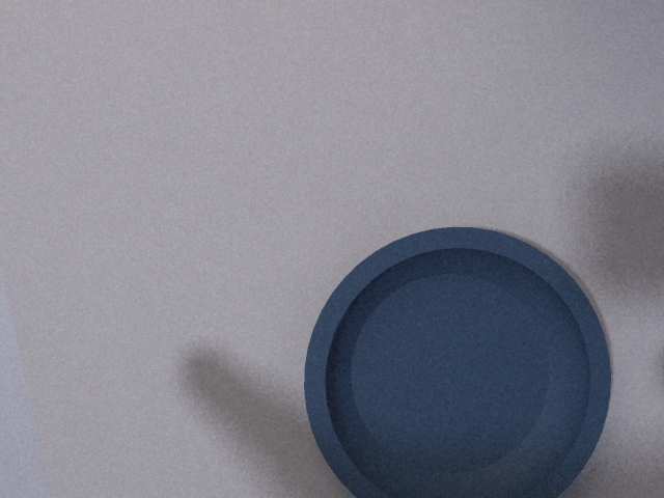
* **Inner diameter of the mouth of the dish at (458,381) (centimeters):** 6 cm
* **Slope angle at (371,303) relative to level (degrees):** 37 deg
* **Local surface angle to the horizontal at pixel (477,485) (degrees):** 42 deg
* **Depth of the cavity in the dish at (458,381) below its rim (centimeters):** 1 cm
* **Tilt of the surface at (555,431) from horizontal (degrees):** 46 deg
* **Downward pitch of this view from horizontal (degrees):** 88 deg
